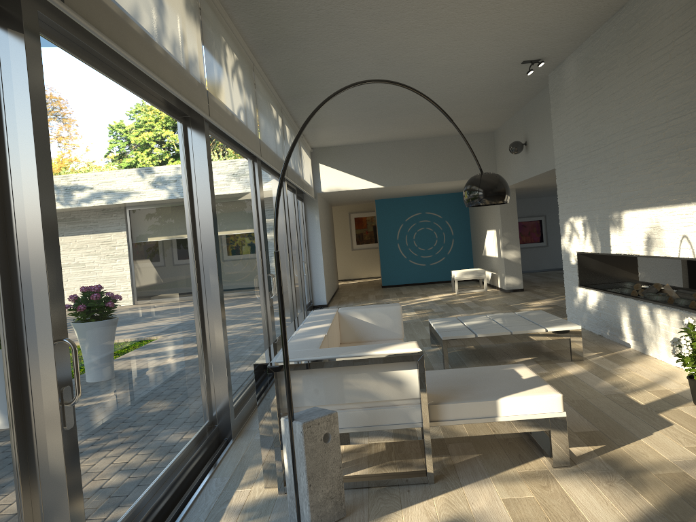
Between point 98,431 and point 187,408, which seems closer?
point 98,431

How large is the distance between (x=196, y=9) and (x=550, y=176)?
6769mm

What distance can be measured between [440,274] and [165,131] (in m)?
12.0

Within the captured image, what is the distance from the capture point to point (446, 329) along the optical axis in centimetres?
576

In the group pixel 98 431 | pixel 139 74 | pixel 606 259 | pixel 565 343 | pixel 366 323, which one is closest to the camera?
pixel 98 431

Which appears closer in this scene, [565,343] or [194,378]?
[194,378]

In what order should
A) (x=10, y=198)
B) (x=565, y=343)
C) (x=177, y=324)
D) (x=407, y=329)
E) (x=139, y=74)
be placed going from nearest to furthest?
(x=10, y=198), (x=139, y=74), (x=177, y=324), (x=565, y=343), (x=407, y=329)

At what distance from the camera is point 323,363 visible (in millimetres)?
2960

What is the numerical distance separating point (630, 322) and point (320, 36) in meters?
3.86

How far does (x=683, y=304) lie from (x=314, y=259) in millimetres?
7352

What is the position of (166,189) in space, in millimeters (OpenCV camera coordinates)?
(-1028, -358, 3406)

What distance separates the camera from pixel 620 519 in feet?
8.04

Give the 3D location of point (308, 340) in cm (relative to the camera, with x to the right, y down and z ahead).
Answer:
(-23, 52, 358)

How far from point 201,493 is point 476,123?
8.54m

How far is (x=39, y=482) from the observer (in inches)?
79.4

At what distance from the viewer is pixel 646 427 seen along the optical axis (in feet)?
11.5

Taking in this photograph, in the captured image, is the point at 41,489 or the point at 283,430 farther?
the point at 283,430

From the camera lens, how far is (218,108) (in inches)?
164

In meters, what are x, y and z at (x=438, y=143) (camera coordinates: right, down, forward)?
(1.72, -2.09, 11.41)

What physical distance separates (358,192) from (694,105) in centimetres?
818

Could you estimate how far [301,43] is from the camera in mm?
5471

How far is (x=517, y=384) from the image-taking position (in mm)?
3268

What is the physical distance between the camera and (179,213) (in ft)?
11.9
